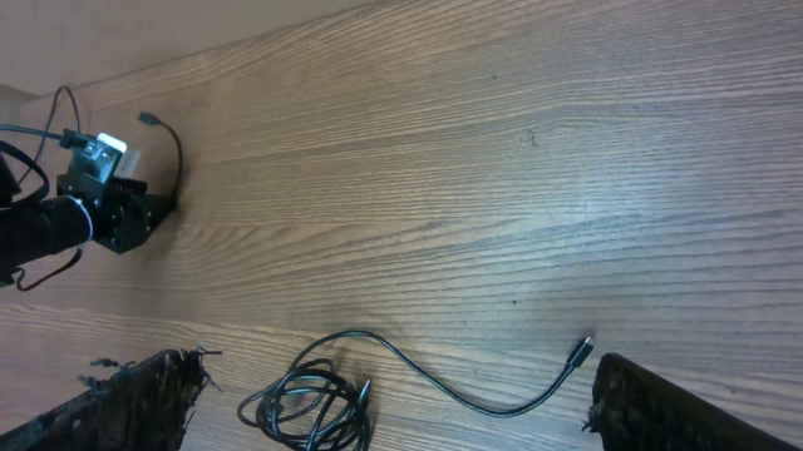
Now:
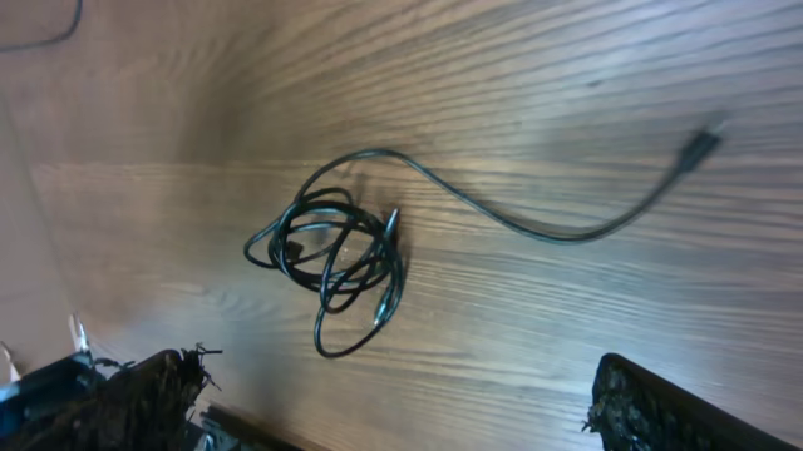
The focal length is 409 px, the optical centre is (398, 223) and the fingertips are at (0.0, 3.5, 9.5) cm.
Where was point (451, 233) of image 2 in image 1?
[411, 403]
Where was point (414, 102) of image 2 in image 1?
[391, 297]
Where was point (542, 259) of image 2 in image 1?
[482, 429]
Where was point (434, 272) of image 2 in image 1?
[395, 437]
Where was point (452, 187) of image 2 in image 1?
[415, 365]
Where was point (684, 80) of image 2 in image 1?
[568, 307]
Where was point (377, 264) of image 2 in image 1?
[348, 428]
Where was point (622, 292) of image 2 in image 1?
out of view
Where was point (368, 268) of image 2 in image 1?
[340, 431]
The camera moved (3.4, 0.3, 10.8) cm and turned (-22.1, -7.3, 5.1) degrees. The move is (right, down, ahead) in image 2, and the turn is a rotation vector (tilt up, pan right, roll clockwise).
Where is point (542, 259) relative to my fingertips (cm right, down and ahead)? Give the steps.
Match in image 1: (482, 429)
Lens distortion: small
With the camera's turn undone = (482, 429) rotated by (22.1, 7.3, -5.1) degrees = (537, 250)
Shift in y = 250 - 259 = -9 px, too small to triangulate
Depth by eye ≈ 28.9 cm
Right of the camera = (x - centre x) · depth / focal length = (542 - 398) · 28.9 / 409 = 10.2 cm
Down from the camera = (y - centre y) · depth / focal length = (259 - 223) · 28.9 / 409 = 2.5 cm
Offset = (right, down, depth) - fingertips = (10.2, 2.5, 28.9) - (0.0, 3.5, 9.5) = (10.2, -1.0, 19.4) cm
Is that point where the fingertips would close? no
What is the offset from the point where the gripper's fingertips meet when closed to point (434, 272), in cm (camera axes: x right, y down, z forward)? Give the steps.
Match in image 1: (395, 437)
Lens distortion: small
With the camera's turn undone = (395, 437) rotated by (22.1, 7.3, -5.1) degrees = (456, 261)
Shift in x = 456 - 434 = 22 px
Pixels from centre = 456 - 398 = 58 px
Depth = (focal length · move right - pixels from centre · move ahead) / shift = (409 · 3.4 - 58 · 10.8) / 22 = (1390.6 - 626.4) / 22 = 764.2 / 22 = 34.7 cm
Right of the camera = (x - centre x) · depth / focal length = (434 - 398) · 34.7 / 409 = 3.1 cm
Down from the camera = (y - centre y) · depth / focal length = (272 - 223) · 34.7 / 409 = 4.2 cm
Offset = (right, down, depth) - fingertips = (3.1, 4.2, 34.7) - (0.0, 3.5, 9.5) = (3.1, 0.7, 25.2) cm
Is that point where the fingertips would close? no
